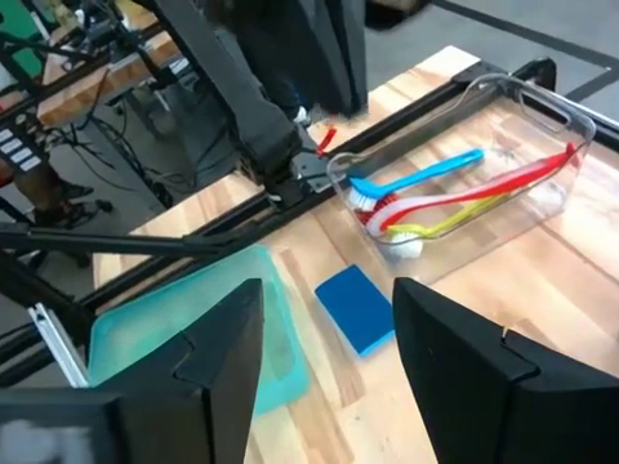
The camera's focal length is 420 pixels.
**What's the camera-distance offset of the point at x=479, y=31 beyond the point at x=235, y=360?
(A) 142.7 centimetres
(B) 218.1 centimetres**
(B)

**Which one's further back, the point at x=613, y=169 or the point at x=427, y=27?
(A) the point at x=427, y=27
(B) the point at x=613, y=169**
(A)

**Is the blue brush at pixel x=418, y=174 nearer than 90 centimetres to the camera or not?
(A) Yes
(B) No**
(A)

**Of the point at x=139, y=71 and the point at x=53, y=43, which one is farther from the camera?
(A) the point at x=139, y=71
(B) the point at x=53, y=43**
(B)

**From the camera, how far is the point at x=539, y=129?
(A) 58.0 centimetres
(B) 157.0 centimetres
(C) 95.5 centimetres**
(A)

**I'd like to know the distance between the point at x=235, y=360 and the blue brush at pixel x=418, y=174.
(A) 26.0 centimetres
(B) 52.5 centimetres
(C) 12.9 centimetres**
(B)

